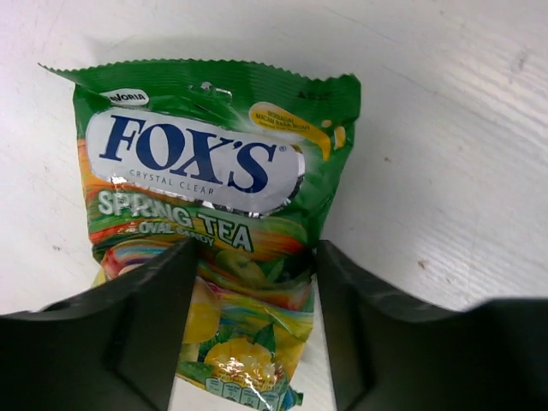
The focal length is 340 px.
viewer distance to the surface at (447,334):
0.04 m
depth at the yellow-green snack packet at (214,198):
0.13 m
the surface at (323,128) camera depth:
0.12 m
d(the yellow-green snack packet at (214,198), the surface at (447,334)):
0.10 m
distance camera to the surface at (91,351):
0.06 m
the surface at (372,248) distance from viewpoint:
0.15 m
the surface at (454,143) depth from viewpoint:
0.12 m
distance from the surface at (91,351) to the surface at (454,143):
0.13 m
